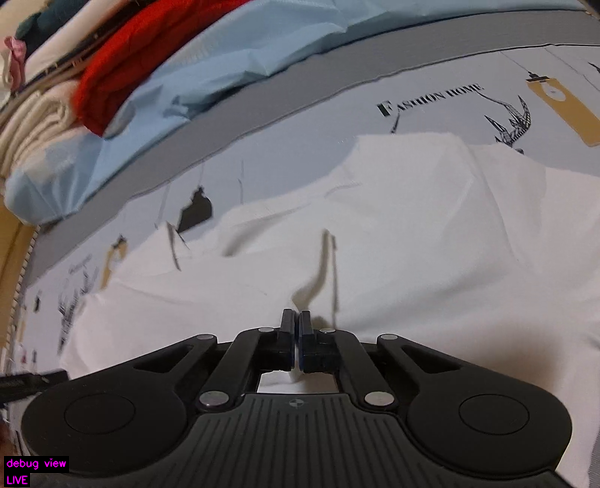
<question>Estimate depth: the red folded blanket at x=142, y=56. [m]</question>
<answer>Approximately 0.41 m.</answer>
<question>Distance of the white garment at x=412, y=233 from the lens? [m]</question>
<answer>Approximately 0.19 m.</answer>
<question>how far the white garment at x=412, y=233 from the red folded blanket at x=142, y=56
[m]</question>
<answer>Approximately 0.60 m.</answer>
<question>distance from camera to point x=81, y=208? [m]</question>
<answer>Approximately 0.58 m.</answer>
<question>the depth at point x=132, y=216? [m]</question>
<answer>Approximately 0.38 m.</answer>
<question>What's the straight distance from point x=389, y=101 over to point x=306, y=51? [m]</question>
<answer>Approximately 0.22 m.</answer>
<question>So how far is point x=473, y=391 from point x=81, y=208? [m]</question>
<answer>Approximately 0.82 m.</answer>
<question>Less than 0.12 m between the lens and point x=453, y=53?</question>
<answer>No.</answer>
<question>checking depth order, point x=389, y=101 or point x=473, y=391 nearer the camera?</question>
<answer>Point x=473, y=391.</answer>
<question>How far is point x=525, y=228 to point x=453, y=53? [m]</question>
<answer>Approximately 0.27 m.</answer>
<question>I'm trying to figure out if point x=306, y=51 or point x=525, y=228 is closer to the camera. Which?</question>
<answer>Point x=525, y=228.</answer>
